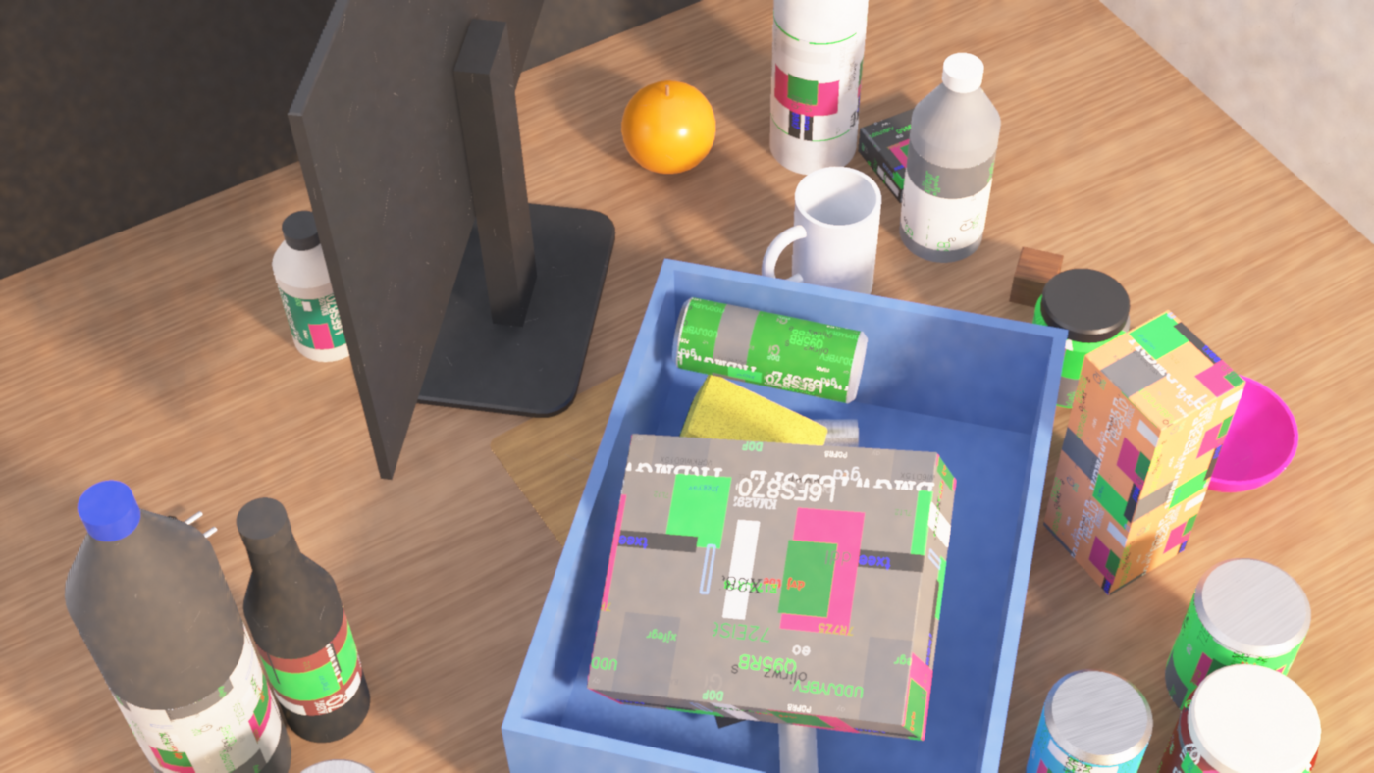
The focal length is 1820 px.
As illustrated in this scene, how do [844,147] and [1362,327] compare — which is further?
[844,147]

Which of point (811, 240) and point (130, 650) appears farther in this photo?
point (811, 240)

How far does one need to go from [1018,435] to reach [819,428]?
169 mm

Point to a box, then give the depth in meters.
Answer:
[776,583], 1.143 meters

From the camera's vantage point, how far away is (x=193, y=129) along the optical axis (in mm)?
1518

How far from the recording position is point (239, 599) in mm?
1323

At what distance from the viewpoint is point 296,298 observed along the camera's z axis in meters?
1.40

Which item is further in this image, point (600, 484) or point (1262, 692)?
point (600, 484)

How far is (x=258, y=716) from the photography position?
1163mm

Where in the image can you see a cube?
(1033, 275)

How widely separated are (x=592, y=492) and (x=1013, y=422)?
356mm

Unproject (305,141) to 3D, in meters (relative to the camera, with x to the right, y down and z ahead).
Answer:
(-0.205, -0.131, 0.978)

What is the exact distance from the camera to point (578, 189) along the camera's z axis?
1574mm

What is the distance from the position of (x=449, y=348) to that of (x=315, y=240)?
0.471 feet

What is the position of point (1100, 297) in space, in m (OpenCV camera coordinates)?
(0.310, -0.067, 1.364)

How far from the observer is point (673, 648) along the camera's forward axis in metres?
1.15

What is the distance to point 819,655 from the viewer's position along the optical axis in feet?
3.67

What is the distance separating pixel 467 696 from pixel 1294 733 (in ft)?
1.80

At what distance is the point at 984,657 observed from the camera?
4.197ft
